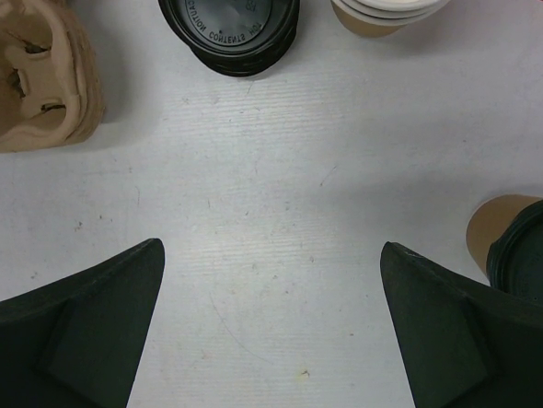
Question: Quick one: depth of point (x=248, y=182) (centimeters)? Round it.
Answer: 32 cm

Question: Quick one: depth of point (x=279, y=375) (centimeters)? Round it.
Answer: 35 cm

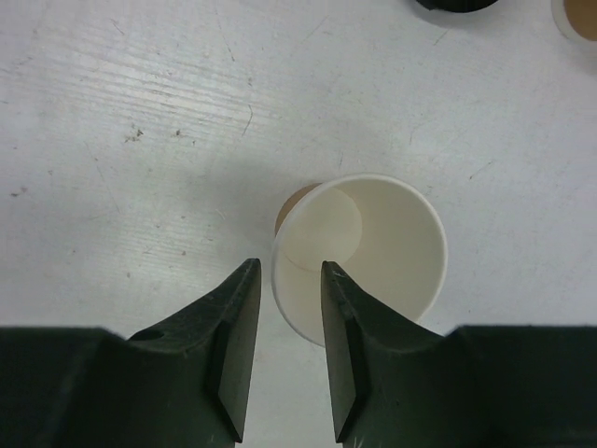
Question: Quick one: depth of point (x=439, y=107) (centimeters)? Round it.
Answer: 26 cm

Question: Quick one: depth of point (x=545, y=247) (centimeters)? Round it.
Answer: 30 cm

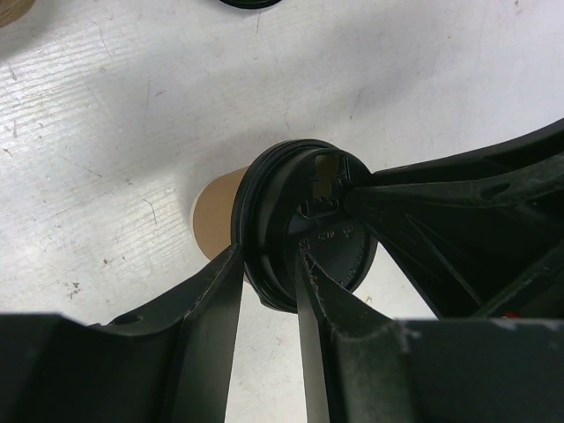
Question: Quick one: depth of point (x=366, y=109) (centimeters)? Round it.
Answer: 28 cm

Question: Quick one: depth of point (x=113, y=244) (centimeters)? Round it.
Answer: 23 cm

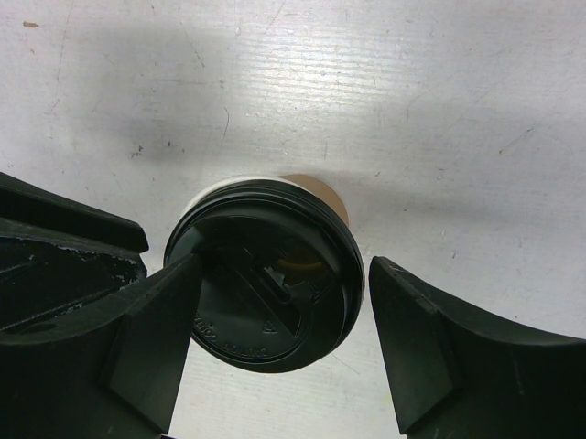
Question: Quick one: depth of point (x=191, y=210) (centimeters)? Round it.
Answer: 15 cm

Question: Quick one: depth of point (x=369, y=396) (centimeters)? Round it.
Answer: 28 cm

